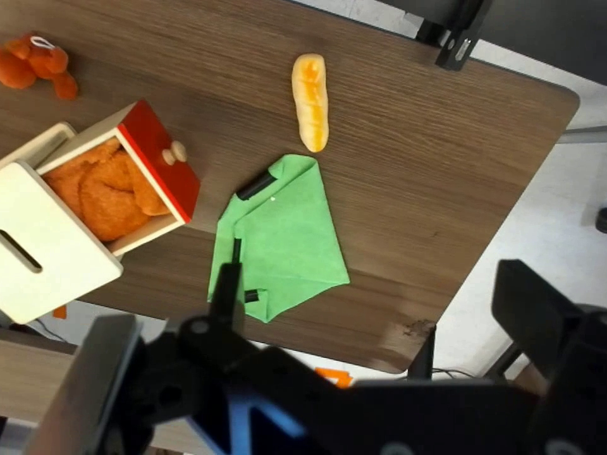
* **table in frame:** Yes
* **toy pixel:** (34, 61)
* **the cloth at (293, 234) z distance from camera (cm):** 58
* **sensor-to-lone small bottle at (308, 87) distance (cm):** Not visible
